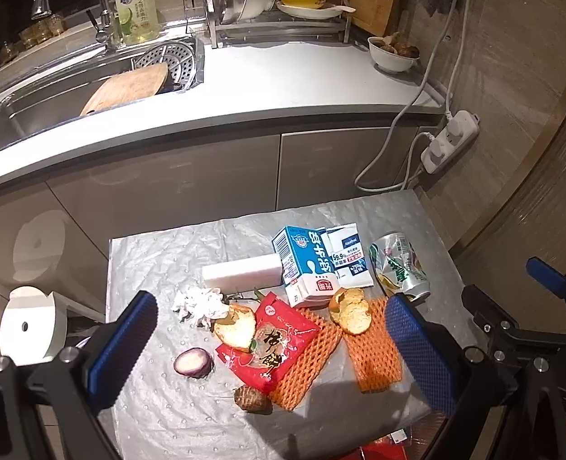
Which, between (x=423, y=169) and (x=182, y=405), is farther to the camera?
(x=423, y=169)

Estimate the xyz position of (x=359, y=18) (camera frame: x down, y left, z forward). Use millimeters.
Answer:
(-533, -202, 539)

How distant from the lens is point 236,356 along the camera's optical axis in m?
0.339

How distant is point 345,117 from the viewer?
45.2 cm

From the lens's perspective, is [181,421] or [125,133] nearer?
[181,421]

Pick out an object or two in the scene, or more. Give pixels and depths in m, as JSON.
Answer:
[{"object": "kitchen counter", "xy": [275, 89], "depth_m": 0.432}, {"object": "red snack wrapper", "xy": [270, 342], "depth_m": 0.337}]

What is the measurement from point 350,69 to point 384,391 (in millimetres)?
594

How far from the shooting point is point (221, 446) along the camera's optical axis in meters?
0.270

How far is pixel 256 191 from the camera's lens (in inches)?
21.77

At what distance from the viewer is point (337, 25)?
567 mm

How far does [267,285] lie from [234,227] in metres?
0.121

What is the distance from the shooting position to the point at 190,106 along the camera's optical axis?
394 mm

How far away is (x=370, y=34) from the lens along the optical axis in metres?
0.554

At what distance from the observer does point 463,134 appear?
1.350 feet

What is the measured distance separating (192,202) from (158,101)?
20.9 cm

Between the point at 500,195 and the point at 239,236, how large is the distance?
0.428 meters

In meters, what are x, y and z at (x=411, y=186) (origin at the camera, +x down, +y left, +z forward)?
(-0.108, -0.331, 0.656)
